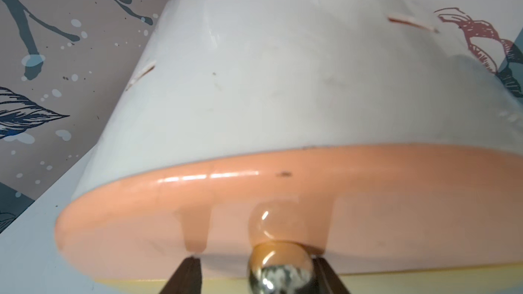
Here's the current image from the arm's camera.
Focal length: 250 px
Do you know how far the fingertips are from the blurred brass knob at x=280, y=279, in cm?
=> 2.1
